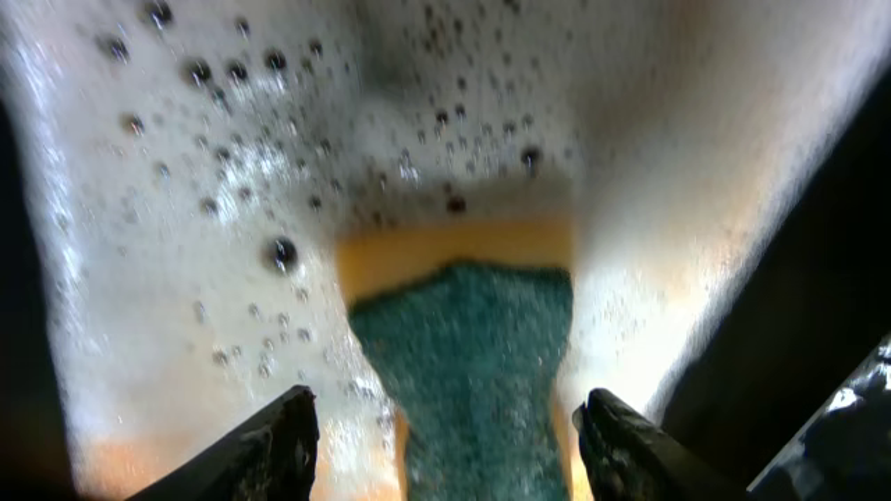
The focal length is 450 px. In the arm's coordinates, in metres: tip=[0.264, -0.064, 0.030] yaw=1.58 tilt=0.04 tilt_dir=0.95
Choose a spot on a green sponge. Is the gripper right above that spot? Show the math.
Green sponge: pixel (462, 334)
Spot straight below the gripper: (441, 344)
Offset right in the image: about 0.005 m
Offset up in the image: about 0.003 m
Image right, in the arm's axes = (cos(yaw), sin(yaw)) = (cos(1.58), sin(1.58)) = (-0.009, 1.000)
Image up, in the arm's axes = (-sin(yaw), cos(yaw)) = (-1.000, -0.009)
Move = offset right * image right + offset up * image up = 0.005 * (-0.009, 1.000) + 0.003 * (-1.000, -0.009) = (-0.003, 0.005) m
New position = tip + move = (0.264, -0.064) + (-0.003, 0.005) = (0.261, -0.059) m
Length of the move = sqrt((-0.003)^2 + 0.005^2) = 0.006 m
Lined up (within 0.02 m)? 0.006 < 0.02, so yes
